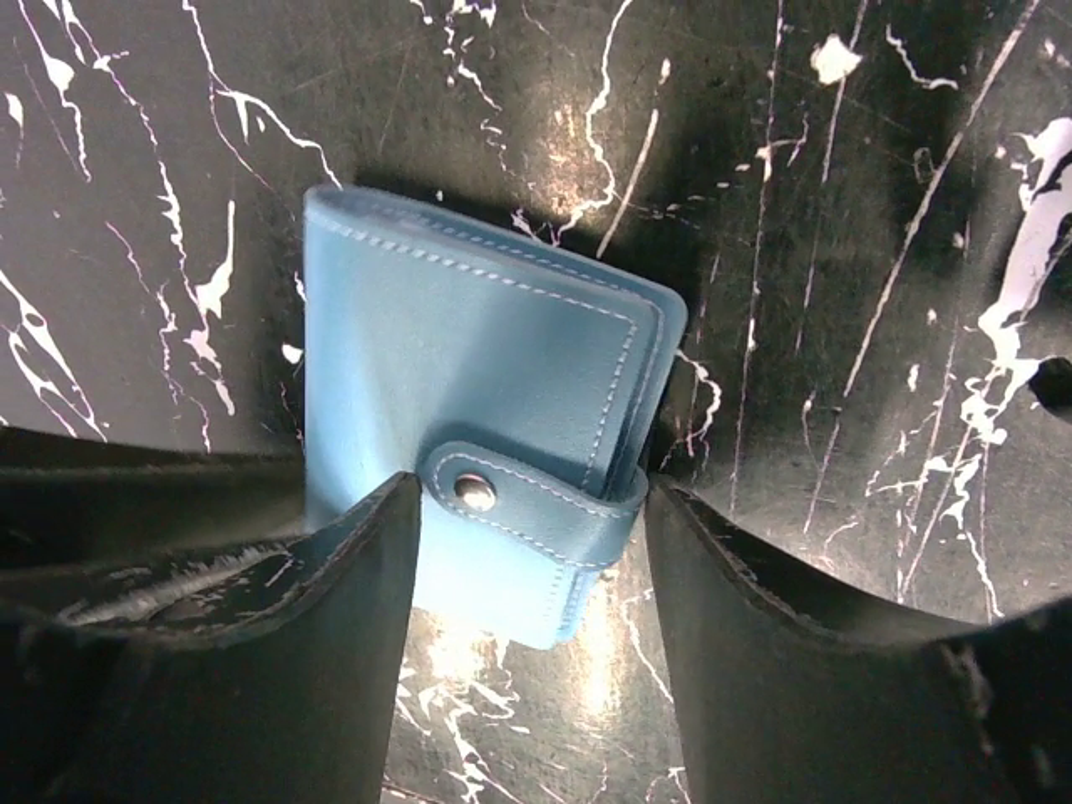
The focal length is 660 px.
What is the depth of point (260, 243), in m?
0.16
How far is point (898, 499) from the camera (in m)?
0.13
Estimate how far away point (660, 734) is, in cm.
19.5
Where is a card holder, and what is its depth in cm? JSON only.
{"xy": [486, 360], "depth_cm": 12.8}
